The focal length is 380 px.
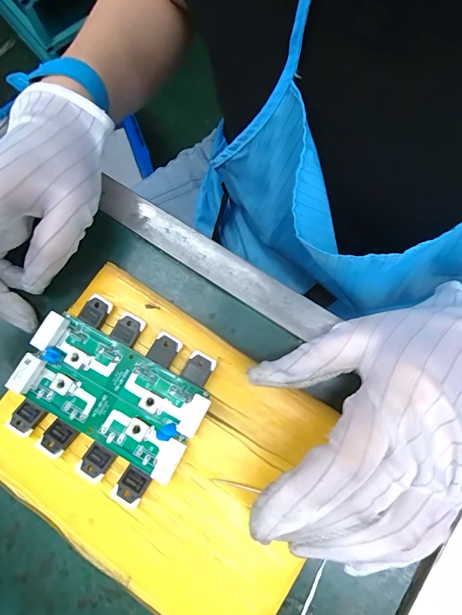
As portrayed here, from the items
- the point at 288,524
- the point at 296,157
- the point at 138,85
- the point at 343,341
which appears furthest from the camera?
the point at 138,85

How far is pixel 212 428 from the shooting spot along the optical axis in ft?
0.712

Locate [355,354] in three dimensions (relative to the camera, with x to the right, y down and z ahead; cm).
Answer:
(6.3, 2.4, 19.3)

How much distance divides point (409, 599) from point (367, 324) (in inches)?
5.83

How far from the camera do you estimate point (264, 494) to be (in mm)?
165

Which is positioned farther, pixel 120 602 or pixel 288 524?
pixel 120 602

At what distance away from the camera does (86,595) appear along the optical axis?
0.696 ft

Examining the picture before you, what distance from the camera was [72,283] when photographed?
0.263 m

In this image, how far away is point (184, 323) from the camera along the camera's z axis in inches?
9.23

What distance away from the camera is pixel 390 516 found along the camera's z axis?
0.538 feet

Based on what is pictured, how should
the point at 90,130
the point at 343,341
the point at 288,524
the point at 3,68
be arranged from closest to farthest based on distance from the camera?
the point at 288,524 < the point at 343,341 < the point at 90,130 < the point at 3,68

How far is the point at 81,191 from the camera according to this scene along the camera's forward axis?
22.0 cm

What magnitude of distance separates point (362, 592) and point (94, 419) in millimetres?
175

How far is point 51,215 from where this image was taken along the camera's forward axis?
0.710 feet

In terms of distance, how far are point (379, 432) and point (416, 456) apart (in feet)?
0.065

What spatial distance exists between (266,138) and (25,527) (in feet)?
0.893

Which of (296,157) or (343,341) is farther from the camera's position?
(296,157)

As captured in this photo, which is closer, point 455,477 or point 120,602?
point 455,477

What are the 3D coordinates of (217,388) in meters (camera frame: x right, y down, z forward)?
(-0.008, 0.047, 0.221)

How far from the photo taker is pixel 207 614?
19.2 centimetres

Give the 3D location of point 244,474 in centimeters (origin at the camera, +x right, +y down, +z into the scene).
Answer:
(0.8, 9.4, 21.0)

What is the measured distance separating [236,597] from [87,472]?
0.102 m

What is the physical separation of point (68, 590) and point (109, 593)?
24mm
